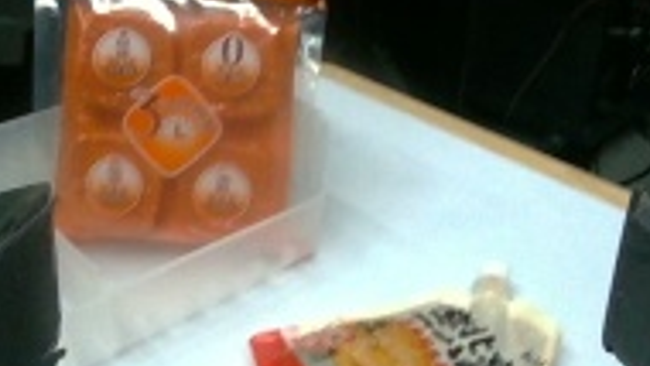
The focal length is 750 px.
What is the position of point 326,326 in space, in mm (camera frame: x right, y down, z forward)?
(0, 81, 420)

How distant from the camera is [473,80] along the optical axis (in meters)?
1.793

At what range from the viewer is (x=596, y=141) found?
1.860 meters

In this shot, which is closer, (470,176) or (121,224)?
(121,224)

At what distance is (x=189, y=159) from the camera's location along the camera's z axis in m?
0.459

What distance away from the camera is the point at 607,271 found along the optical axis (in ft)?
1.583

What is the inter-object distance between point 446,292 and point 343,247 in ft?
0.261

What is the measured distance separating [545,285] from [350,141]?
22.0 cm

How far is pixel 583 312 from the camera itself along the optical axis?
44.8 centimetres

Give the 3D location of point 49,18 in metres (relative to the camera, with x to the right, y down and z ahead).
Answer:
(-0.174, -0.104, 0.457)

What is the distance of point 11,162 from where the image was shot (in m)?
0.455

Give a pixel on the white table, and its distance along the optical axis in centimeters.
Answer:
(425, 200), 55.1 centimeters

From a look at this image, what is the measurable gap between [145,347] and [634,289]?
0.354 meters

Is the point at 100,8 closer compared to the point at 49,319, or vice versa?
the point at 49,319

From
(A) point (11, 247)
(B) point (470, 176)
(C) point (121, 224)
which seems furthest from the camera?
(B) point (470, 176)

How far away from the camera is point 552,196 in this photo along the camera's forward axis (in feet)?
1.834

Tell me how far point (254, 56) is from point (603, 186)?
0.303 meters

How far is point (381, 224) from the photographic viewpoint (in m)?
0.524
